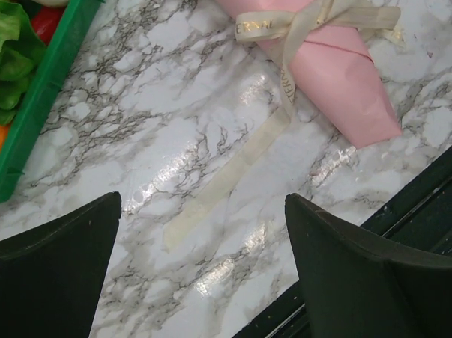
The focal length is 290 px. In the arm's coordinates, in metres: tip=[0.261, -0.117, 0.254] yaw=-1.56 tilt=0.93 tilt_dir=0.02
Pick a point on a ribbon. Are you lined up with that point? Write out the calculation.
Ribbon: pixel (344, 7)
Where the gripper would land if lowered vertically: (213, 186)
Gap right in the picture ≈ 0.143 m
Gap up in the picture ≈ 0.192 m
Picture right, in the arm's axes = (cos(yaw), sin(yaw)) = (cos(-1.56), sin(-1.56)) = (0.011, -1.000)
Picture up, in the arm's axes = (-sin(yaw), cos(yaw)) = (1.000, 0.011)
Move = gap right × picture right + gap up × picture up = 0.143 × (0.011, -1.000) + 0.192 × (1.000, 0.011) = (0.194, -0.141) m
Goal = tip + move = (0.261, -0.117) + (0.194, -0.141) = (0.455, -0.258) m
Distance to move = √(0.194² + (-0.141)²) = 0.240 m
Lined up (within 0.02 m)? 0.240 ≥ 0.02, so no
